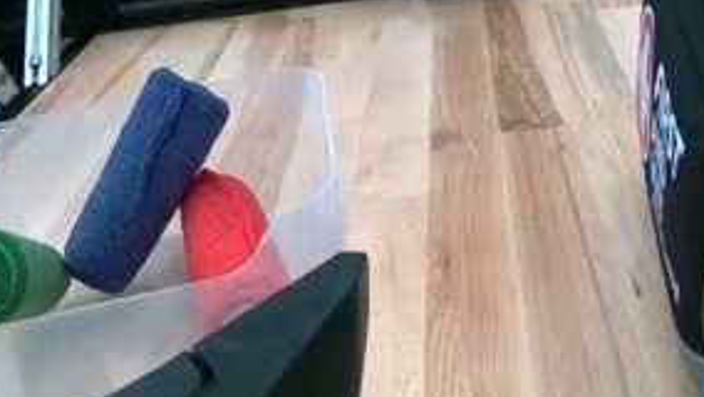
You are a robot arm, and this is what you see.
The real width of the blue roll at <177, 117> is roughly thirty-seven millimetres.
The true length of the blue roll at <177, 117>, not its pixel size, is one hundred three millimetres.
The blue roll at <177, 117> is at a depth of three hundred seventy-four millimetres.
